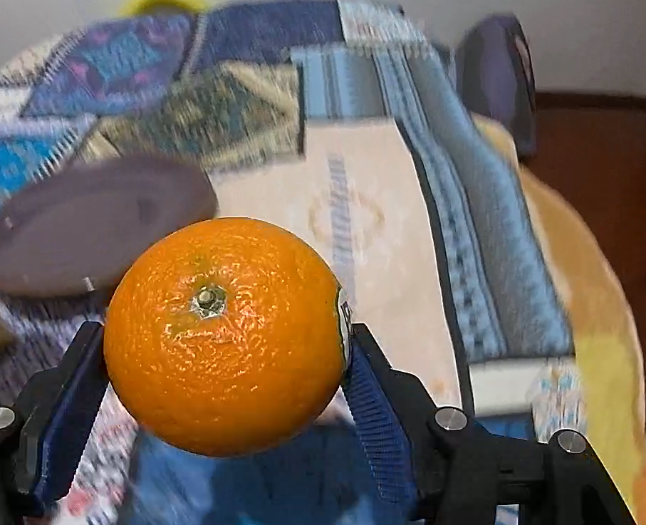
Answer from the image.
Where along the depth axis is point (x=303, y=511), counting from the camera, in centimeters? 18.5cm
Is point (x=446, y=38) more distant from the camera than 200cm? no
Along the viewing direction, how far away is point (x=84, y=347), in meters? 0.093m
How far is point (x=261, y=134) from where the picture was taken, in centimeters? 40.6cm
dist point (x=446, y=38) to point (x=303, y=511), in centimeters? 149.4cm
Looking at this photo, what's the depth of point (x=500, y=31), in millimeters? 1140mm
